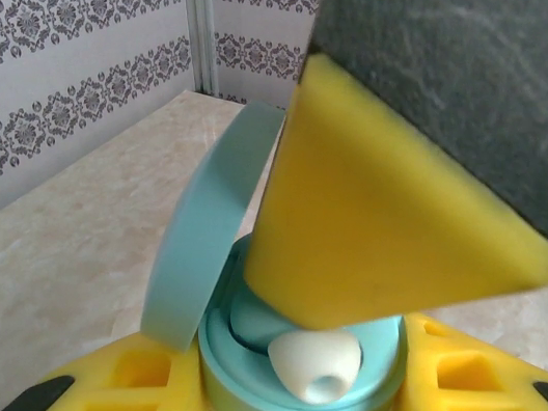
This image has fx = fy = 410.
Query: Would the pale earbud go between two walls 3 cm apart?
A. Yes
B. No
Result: A.
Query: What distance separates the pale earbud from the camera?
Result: 6 cm.
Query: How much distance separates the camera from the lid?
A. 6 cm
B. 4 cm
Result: A.
